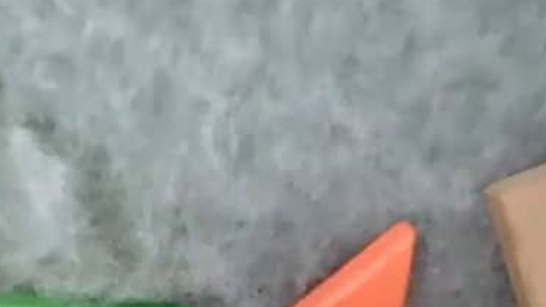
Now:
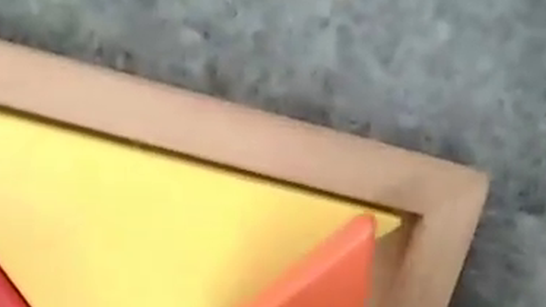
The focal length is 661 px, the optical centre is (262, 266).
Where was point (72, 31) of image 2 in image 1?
out of view
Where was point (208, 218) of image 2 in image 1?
out of view
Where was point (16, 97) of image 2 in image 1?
out of view
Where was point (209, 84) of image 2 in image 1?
out of view
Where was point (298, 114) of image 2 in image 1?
out of view
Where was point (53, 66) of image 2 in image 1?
out of view
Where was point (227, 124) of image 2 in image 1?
out of view
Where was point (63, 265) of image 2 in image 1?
out of view
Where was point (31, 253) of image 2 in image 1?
out of view
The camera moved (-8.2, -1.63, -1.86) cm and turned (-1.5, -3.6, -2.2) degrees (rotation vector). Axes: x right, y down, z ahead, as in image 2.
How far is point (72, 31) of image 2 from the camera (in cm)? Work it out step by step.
In image 1: out of view, so can't triangulate
Depth: about 12.2 cm
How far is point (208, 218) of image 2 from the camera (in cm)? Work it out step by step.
In image 1: out of view, so can't triangulate
Depth: about 12.2 cm
